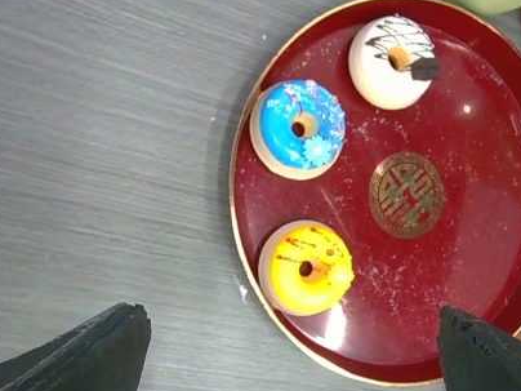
1. A scanner reads this picture one horizontal line at a time, beginning with the top line. Which of the yellow donut @ (304, 266) or the blue donut @ (293, 98) does it reach first?
The blue donut
2. If one sentence says the red tray @ (479, 145) is not left of centre and another says the red tray @ (479, 145) is not right of centre, which sentence is correct, the second or the first?
The first
3. If paint floods the photo upward from the bottom, does the blue donut @ (293, 98) stay clear of it longer than the yellow donut @ (304, 266)?
Yes
